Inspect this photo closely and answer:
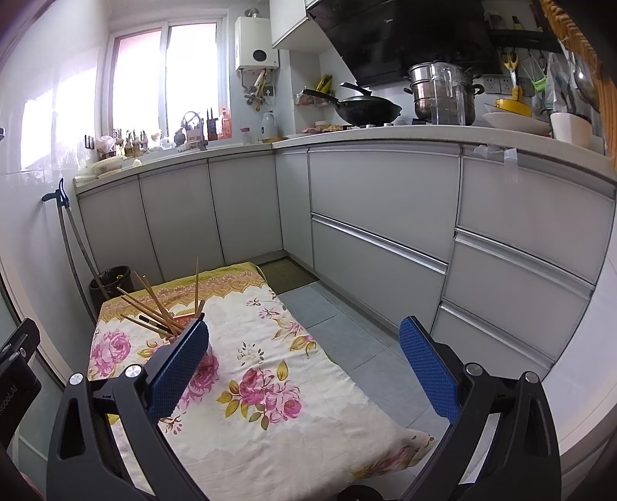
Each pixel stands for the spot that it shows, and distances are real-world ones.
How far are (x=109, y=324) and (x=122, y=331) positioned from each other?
3.21 inches

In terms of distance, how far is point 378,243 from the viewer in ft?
2.65

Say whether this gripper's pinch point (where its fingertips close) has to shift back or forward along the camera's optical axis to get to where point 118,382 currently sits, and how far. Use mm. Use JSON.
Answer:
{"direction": "back", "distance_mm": 76}

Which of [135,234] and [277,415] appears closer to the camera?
[277,415]

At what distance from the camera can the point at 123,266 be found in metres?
0.99

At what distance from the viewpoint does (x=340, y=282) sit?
3.592 feet

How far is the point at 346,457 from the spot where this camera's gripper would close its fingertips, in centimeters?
29.8

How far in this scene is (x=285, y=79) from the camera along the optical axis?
4.793 feet

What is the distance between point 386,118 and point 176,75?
1705 mm

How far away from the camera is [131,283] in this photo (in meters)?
0.97

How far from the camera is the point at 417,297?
27.72 inches

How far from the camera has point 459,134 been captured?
41.5cm

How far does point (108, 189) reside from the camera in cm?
90.4

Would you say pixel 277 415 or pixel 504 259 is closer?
pixel 277 415

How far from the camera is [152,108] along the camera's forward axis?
133.7 centimetres

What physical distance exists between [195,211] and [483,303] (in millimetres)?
1354

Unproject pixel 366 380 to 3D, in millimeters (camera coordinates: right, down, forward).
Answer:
(213, 431, 712)

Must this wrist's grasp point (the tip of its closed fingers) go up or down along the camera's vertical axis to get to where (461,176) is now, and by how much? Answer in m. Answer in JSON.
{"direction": "up", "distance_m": 0.230}

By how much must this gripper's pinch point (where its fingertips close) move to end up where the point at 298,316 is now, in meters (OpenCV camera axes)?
(-0.027, 0.249, 0.942)

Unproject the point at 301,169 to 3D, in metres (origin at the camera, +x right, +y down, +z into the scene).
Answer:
(-0.012, -0.419, 1.121)

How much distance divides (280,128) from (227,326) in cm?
164.7

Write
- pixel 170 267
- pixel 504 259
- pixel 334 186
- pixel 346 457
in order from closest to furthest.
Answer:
pixel 346 457 → pixel 504 259 → pixel 334 186 → pixel 170 267

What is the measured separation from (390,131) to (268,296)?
1.980 ft

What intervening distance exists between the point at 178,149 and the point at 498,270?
6.164ft

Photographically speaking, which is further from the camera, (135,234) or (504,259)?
(135,234)

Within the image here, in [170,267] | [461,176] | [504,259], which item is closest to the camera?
[504,259]

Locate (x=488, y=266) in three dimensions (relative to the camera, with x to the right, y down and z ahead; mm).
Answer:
(457, 28, 458)
